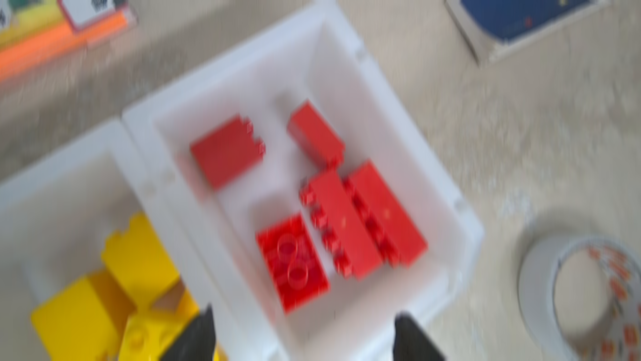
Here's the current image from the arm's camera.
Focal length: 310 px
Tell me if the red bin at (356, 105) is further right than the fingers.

yes

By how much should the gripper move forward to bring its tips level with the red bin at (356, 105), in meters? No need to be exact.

0.12 metres

